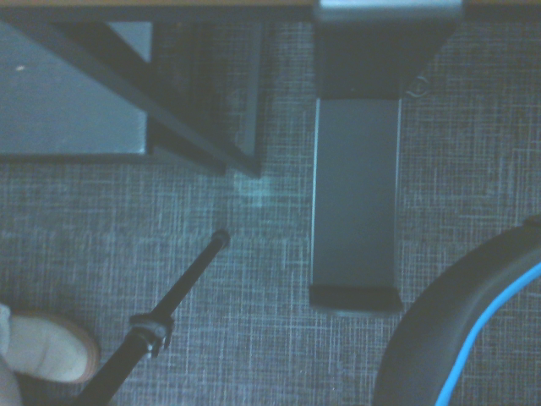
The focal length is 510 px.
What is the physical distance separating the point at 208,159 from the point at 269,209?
0.186 metres

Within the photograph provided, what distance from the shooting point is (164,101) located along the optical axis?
329mm

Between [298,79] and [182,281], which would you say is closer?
[182,281]

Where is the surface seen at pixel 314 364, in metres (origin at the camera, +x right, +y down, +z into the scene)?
(0.072, 0.285, 0.881)

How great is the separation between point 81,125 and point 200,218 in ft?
1.584

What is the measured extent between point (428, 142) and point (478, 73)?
0.145m

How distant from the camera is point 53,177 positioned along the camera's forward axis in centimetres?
93.4

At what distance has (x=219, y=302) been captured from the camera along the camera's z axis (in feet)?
2.948

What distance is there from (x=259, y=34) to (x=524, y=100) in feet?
1.548

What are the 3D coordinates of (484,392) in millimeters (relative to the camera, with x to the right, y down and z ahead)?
(359, 327, 873)

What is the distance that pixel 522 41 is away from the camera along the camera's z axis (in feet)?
2.947

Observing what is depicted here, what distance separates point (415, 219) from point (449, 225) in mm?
58

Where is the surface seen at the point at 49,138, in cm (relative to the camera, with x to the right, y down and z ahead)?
(-18.6, -5.0, 43.4)

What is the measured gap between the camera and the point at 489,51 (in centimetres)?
90.2

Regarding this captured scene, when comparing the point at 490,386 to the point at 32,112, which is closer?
the point at 32,112

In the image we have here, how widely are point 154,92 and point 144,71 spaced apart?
0.019 meters

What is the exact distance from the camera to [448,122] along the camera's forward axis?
0.907m

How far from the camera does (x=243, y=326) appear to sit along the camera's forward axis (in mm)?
894

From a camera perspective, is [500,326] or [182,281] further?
[500,326]

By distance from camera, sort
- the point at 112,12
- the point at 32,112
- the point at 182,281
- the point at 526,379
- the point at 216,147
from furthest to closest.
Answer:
the point at 526,379 → the point at 182,281 → the point at 216,147 → the point at 32,112 → the point at 112,12

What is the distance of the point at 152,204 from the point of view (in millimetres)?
912

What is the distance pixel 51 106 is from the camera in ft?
1.425

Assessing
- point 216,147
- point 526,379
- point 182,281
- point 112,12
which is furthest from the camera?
point 526,379
